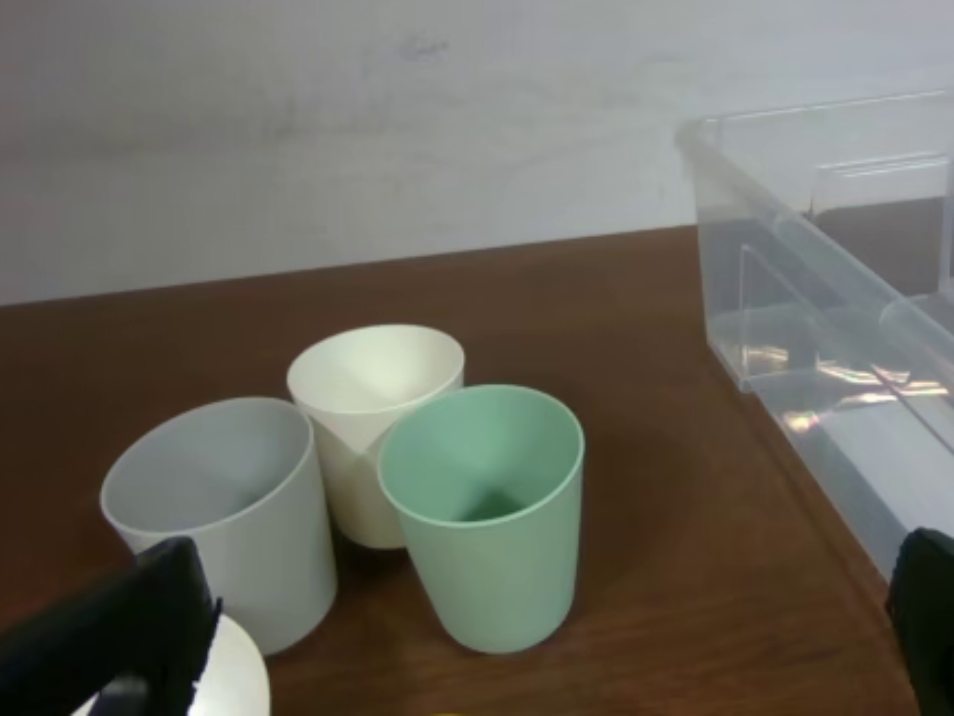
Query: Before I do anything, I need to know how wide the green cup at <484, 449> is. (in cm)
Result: 6.4 cm or so.
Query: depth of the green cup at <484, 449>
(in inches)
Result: Estimated at 12.0 in.
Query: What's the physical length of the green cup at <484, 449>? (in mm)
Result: My estimate is 101 mm.
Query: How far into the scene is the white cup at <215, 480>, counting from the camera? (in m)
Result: Its depth is about 0.305 m.
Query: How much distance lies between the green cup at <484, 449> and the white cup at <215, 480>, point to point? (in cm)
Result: ~11.6 cm
